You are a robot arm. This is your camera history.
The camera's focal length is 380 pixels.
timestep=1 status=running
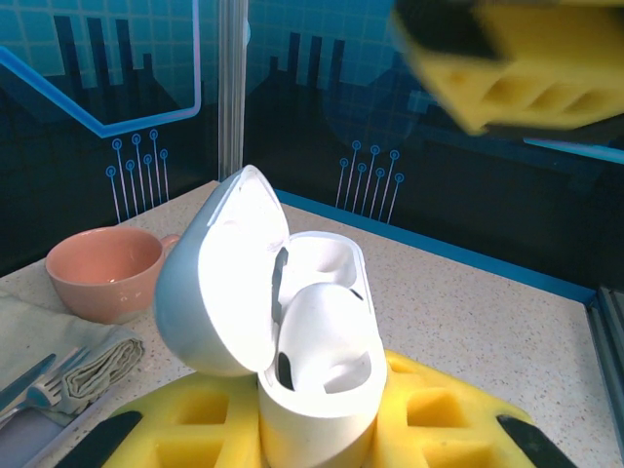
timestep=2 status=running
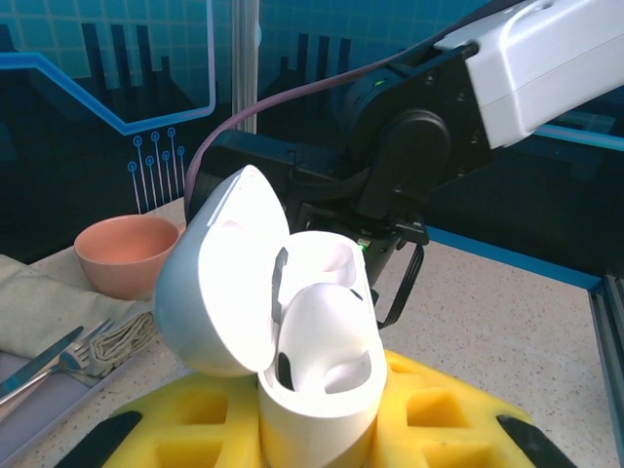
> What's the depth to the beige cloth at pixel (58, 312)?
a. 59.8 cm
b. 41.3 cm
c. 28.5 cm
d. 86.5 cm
b
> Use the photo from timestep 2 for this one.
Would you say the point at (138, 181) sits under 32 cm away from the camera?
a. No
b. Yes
a
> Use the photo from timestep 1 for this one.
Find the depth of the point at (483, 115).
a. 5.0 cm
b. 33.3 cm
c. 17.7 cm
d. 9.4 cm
d
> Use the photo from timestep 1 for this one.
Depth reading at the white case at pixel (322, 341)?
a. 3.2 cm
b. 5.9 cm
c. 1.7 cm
b
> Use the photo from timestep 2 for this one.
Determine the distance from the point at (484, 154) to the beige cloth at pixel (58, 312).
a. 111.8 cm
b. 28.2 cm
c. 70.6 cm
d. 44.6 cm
d
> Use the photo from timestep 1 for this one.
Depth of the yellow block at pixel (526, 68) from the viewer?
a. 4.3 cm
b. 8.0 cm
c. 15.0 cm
b
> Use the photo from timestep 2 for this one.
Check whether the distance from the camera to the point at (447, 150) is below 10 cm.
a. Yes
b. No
b
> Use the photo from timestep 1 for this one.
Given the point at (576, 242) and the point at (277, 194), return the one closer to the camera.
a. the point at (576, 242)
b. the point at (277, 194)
a
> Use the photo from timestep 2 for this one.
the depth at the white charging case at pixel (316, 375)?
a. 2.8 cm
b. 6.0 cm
b
